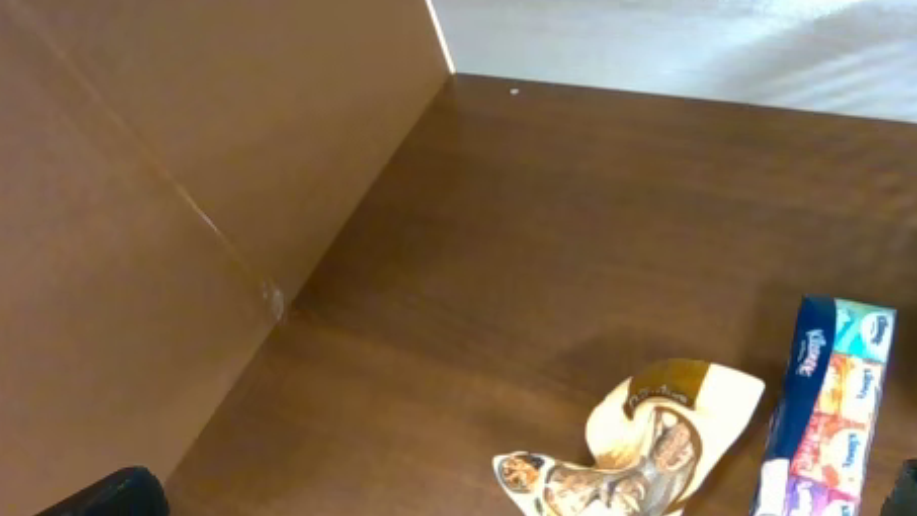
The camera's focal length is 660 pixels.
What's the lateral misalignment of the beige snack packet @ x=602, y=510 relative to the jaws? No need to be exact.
3 centimeters right

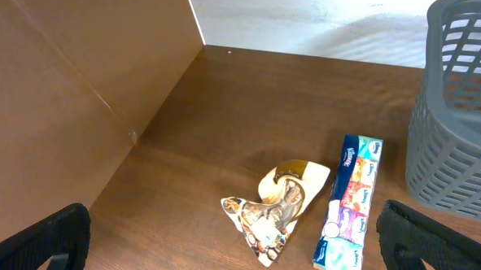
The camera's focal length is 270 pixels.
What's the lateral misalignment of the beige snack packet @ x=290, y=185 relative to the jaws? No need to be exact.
9 centimeters right

